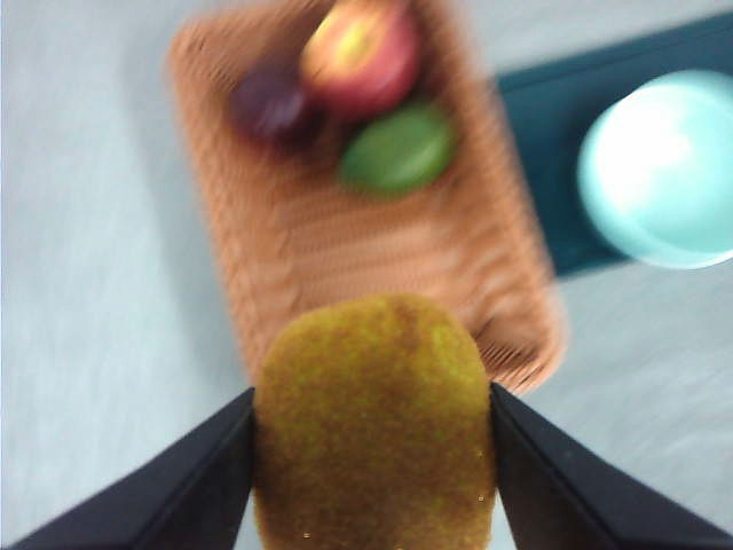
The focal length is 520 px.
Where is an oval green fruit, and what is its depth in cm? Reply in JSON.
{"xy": [401, 154], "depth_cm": 33.3}
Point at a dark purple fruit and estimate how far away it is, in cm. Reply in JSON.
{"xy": [273, 109], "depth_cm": 33.4}
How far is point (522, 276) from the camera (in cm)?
32.3
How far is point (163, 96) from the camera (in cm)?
40.8
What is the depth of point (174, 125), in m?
0.406
